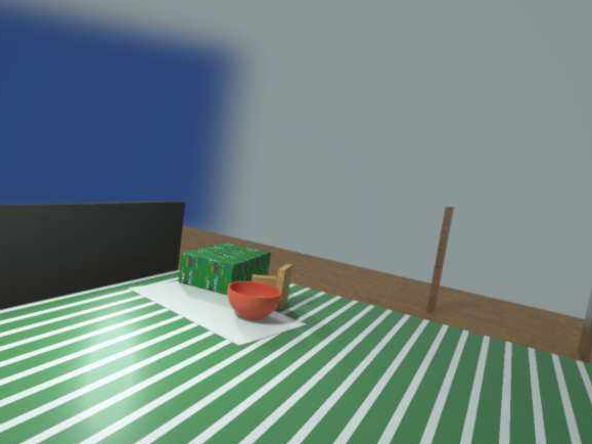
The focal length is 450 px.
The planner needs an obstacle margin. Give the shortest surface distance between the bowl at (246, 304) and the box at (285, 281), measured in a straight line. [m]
0.029 m.

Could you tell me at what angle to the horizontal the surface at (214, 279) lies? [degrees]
90 deg.

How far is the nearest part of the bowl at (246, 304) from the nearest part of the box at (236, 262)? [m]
0.082 m.

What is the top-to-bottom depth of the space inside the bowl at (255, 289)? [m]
0.058 m.

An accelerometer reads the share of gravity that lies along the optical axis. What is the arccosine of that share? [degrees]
83 deg.

